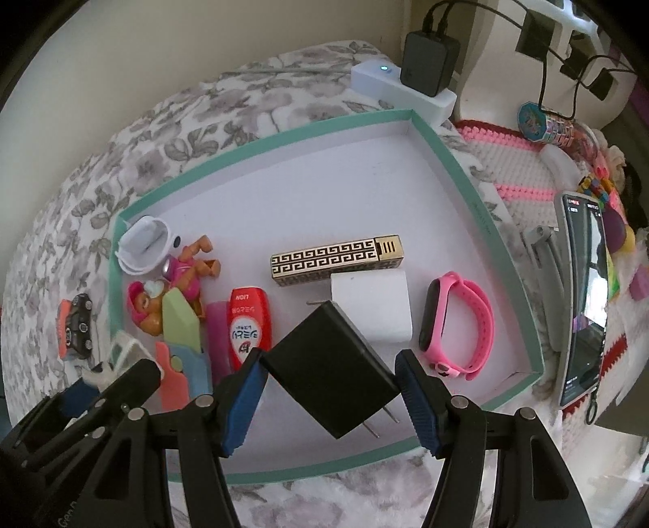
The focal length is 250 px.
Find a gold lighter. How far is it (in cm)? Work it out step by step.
Location: (337, 260)
Edge pixels: (271, 271), (402, 249)
Size in pixels = sqrt((402 - 271)^2 + (271 - 249)^2) = 133 px
True size ≈ 7.9 cm
Distance = focal length * true size / size in pixels = 250 * 7.9 / 133 = 14.8 cm
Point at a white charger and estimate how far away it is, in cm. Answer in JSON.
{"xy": [373, 308], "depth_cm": 12.9}
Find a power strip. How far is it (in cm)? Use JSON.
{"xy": [406, 89], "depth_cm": 18.2}
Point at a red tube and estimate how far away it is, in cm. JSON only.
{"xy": [248, 325], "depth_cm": 13.8}
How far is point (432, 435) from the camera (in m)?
0.06
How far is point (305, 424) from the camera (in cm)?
14.0
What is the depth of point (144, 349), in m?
0.10
